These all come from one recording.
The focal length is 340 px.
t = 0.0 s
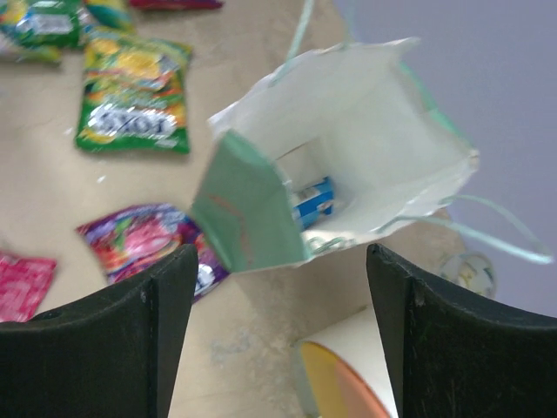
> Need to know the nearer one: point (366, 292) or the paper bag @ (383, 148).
It's the paper bag @ (383, 148).
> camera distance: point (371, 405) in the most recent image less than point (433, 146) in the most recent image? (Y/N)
Y.
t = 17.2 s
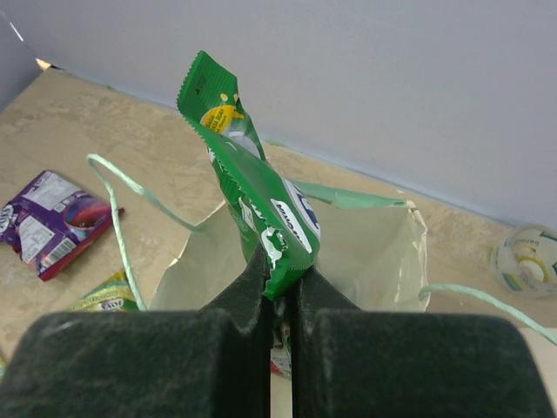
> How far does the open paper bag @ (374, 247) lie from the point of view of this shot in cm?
Roughly 31.9 cm.
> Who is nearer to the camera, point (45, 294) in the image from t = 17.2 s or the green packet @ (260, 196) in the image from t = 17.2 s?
I'd say the green packet @ (260, 196) in the image from t = 17.2 s.
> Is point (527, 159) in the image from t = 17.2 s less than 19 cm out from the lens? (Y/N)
N.
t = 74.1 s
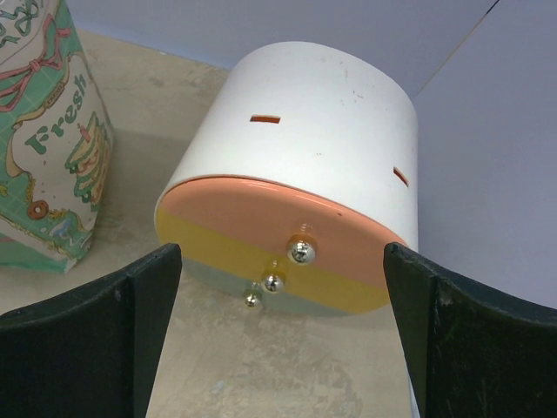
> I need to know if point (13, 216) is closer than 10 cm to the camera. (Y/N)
N.
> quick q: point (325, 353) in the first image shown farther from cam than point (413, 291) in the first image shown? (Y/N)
Y.
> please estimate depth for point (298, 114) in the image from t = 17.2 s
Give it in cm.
Looks like 52.4 cm.
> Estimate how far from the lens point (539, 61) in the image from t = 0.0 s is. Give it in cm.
The depth is 41.4 cm.
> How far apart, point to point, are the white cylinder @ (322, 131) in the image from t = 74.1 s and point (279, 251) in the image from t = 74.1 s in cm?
9.8 cm or so.
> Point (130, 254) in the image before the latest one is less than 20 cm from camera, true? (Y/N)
N.
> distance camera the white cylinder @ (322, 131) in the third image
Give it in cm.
Its depth is about 24.4 cm.
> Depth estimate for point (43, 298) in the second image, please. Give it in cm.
45.6 cm.
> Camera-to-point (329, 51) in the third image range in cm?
I'd say 29.8 cm.
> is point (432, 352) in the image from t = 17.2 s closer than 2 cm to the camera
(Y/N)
N.
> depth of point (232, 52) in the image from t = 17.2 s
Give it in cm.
It's roughly 47.2 cm from the lens.
